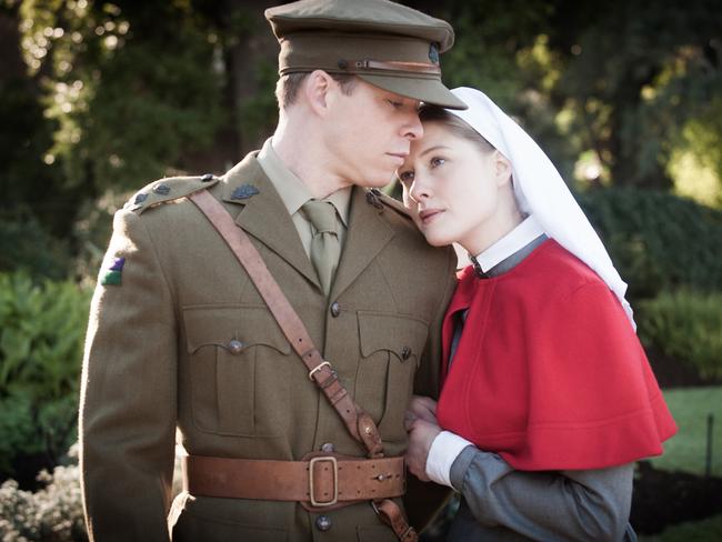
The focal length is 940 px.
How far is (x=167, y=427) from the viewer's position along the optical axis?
8.48ft

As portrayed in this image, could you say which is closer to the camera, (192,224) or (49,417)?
(192,224)

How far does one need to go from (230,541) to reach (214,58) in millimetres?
11333

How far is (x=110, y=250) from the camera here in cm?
264

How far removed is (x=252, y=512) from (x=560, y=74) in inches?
689

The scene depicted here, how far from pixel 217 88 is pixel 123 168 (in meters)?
1.71

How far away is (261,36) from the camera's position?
12.4 meters

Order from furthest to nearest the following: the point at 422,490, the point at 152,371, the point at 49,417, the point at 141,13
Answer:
the point at 141,13 → the point at 49,417 → the point at 422,490 → the point at 152,371

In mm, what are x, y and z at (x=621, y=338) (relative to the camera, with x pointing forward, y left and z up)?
(2543, -706, -182)

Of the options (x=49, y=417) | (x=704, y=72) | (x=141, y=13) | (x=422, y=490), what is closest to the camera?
(x=422, y=490)

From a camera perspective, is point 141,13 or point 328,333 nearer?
point 328,333

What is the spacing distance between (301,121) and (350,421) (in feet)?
2.96

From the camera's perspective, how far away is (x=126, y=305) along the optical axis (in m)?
2.52

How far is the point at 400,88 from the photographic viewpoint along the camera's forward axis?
269 cm

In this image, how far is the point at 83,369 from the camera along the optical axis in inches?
104

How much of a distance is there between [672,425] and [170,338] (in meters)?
1.45

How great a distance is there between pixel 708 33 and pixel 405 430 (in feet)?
44.8

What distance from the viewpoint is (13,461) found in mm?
5387

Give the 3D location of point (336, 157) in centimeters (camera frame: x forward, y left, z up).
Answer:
(276, 7, 33)

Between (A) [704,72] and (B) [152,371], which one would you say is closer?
(B) [152,371]

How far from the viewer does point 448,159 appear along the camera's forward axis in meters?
2.82

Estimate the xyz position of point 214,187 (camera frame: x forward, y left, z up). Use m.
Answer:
(2.78, 0.43, 0.25)

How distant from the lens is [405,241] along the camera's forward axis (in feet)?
9.55
